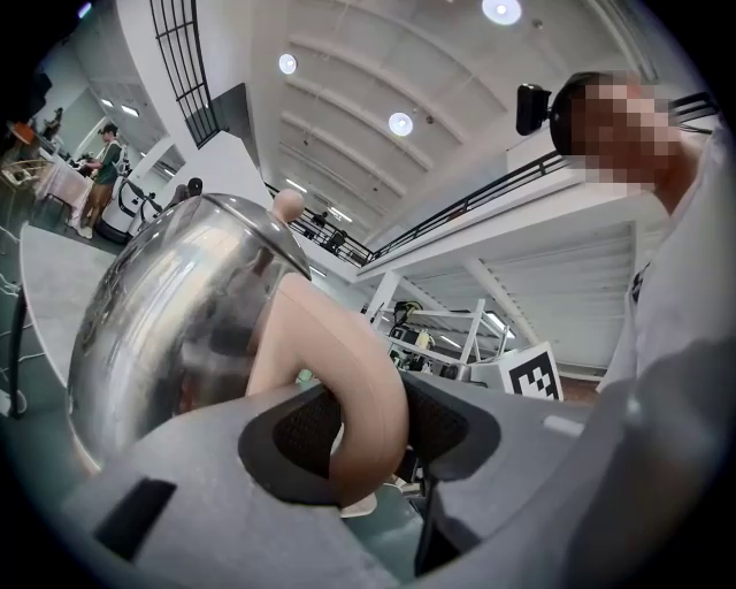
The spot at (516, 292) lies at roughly 235 centimetres from the camera.
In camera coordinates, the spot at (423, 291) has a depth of 417 centimetres.
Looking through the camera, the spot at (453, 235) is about 208 centimetres away.
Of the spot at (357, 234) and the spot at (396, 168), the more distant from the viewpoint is the spot at (357, 234).
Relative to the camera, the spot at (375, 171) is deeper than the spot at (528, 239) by 393 centimetres.
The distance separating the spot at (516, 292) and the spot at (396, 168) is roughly 513 centimetres.
